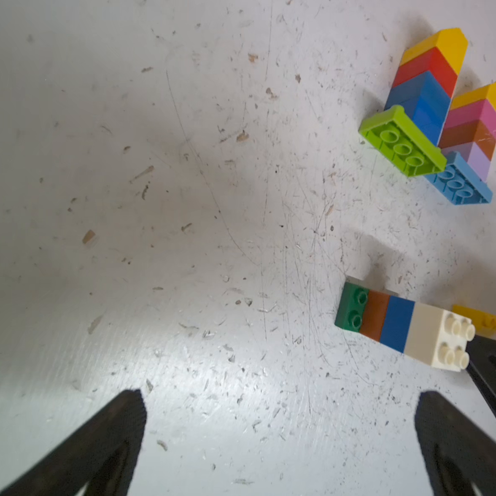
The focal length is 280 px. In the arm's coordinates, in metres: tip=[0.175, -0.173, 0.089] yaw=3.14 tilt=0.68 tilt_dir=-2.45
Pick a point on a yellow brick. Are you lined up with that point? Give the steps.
Yellow brick: at (448, 39)
Spot straight below the gripper: (208, 334)
Offset right in the image ≈ 0.169 m
Offset up in the image ≈ 0.184 m
Image right, in the arm's axes = (cos(yaw), sin(yaw)) = (cos(3.14), sin(3.14)) = (-1.000, 0.002)
Image up, in the arm's axes = (-sin(yaw), cos(yaw)) = (-0.002, -1.000)
Move = offset right × image right + offset up × image up = 0.169 × (-1.000, 0.002) + 0.184 × (-0.002, -1.000) = (-0.169, -0.184) m
New position = tip + move = (0.175, -0.173) + (-0.169, -0.184) = (0.006, -0.357) m
Distance to move = √((-0.169)² + (-0.184)²) = 0.250 m
Lined up (within 0.02 m)? 0.250 ≥ 0.02, so no
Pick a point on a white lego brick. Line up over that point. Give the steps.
White lego brick: at (440, 331)
Spot straight below the gripper: (208, 334)
Offset right in the image ≈ 0.112 m
Offset up in the image ≈ 0.001 m
Image right, in the arm's axes = (cos(yaw), sin(yaw)) = (cos(3.14), sin(3.14)) = (-1.000, 0.002)
Image up, in the arm's axes = (-sin(yaw), cos(yaw)) = (-0.002, -1.000)
Move = offset right × image right + offset up × image up = 0.112 × (-1.000, 0.002) + 0.001 × (-0.002, -1.000) = (-0.112, -0.001) m
New position = tip + move = (0.175, -0.173) + (-0.112, -0.001) = (0.063, -0.174) m
Distance to move = √((-0.112)² + (-0.001)²) = 0.112 m
Lined up to begin with (within 0.02 m)? 0.112 ≥ 0.02, so no
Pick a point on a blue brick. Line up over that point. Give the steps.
Blue brick: at (460, 184)
Spot straight below the gripper: (208, 334)
Offset right in the image ≈ 0.212 m
Offset up in the image ≈ 0.091 m
Image right, in the arm's axes = (cos(yaw), sin(yaw)) = (cos(3.14), sin(3.14)) = (-1.000, 0.002)
Image up, in the arm's axes = (-sin(yaw), cos(yaw)) = (-0.002, -1.000)
Move = offset right × image right + offset up × image up = 0.212 × (-1.000, 0.002) + 0.091 × (-0.002, -1.000) = (-0.212, -0.091) m
New position = tip + move = (0.175, -0.173) + (-0.212, -0.091) = (-0.037, -0.264) m
Distance to move = √((-0.212)² + (-0.091)²) = 0.231 m
Lined up to begin with (within 0.02 m)? 0.231 ≥ 0.02, so no
